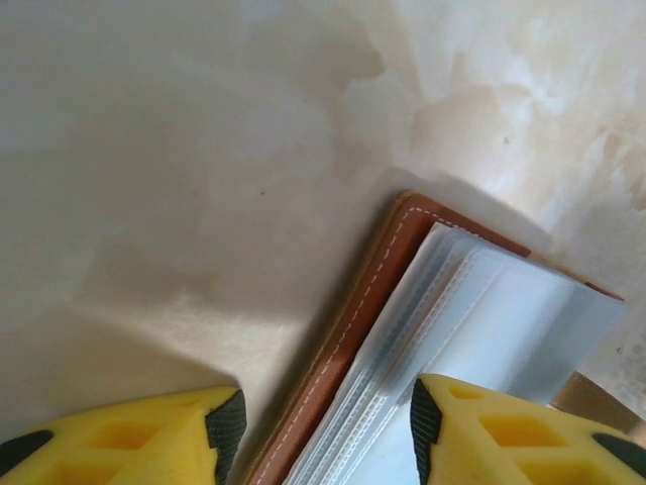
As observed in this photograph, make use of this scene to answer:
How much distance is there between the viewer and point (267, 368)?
0.090m

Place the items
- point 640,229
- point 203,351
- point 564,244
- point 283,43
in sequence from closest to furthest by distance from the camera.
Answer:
point 283,43 < point 203,351 < point 564,244 < point 640,229

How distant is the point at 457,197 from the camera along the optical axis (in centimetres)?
9.3

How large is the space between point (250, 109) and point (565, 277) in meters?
0.124

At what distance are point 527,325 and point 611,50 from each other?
0.084m

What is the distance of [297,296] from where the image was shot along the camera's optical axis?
0.084m

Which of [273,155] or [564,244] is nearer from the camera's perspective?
[273,155]

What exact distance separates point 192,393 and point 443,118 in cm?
7.5

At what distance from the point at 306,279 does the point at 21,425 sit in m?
0.056

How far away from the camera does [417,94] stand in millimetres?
74

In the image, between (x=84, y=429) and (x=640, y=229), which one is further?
(x=640, y=229)

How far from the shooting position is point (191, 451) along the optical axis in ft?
0.224

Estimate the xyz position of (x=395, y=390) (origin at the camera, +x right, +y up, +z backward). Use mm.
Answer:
(21, -39, -107)

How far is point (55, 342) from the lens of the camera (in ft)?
0.206

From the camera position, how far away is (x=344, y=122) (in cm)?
6.9

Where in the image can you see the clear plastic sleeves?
(485, 313)

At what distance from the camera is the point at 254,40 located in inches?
2.19

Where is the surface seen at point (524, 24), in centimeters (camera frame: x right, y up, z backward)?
(4.1, 4.4, -7.8)
